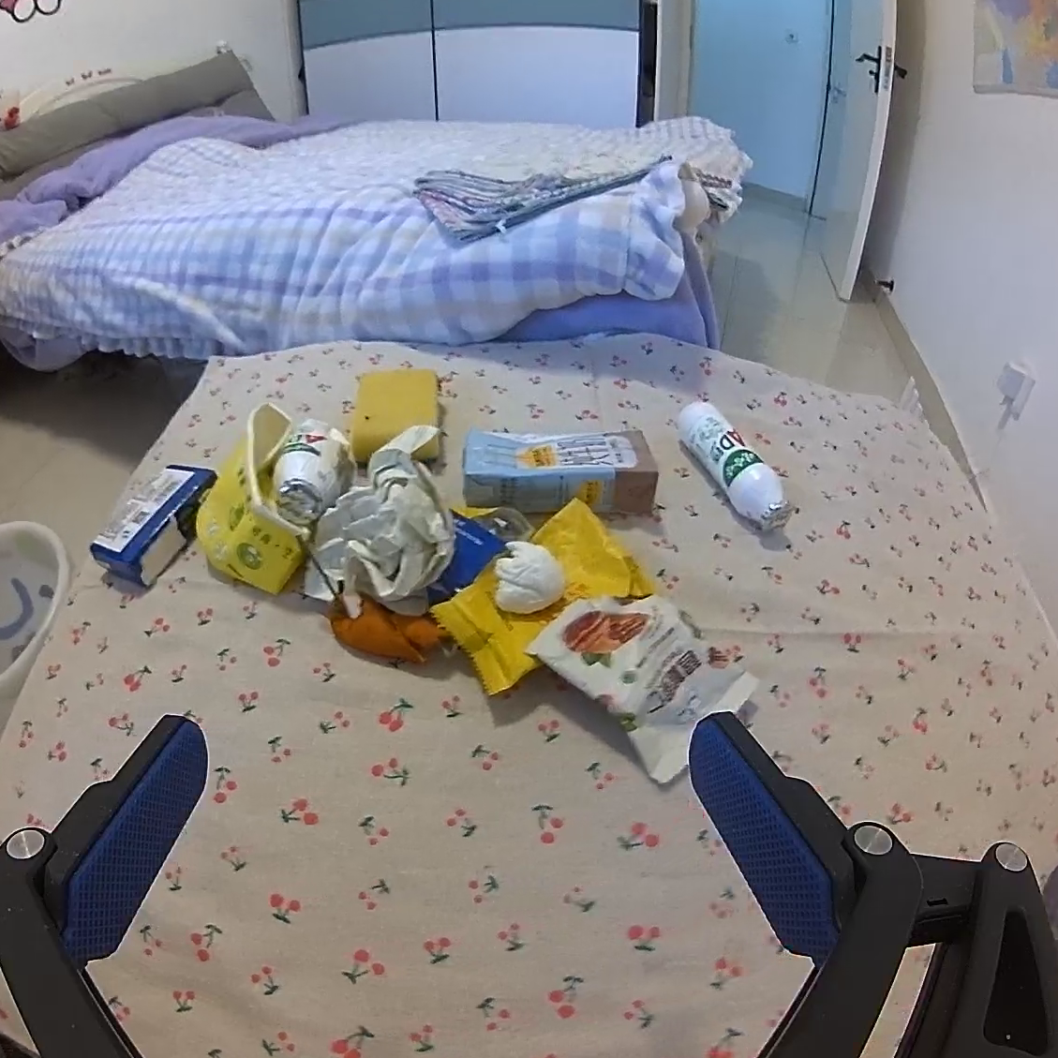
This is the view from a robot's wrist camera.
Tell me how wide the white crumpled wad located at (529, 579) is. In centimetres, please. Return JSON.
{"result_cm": 3.6}
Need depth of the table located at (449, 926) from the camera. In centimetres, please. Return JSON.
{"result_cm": 20.2}
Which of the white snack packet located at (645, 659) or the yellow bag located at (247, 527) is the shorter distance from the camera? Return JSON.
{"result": "white snack packet"}
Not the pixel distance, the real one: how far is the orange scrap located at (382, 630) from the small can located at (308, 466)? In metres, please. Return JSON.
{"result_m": 0.103}
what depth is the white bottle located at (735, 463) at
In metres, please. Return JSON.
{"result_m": 0.353}
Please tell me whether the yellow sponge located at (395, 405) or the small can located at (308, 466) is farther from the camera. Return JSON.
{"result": "yellow sponge"}
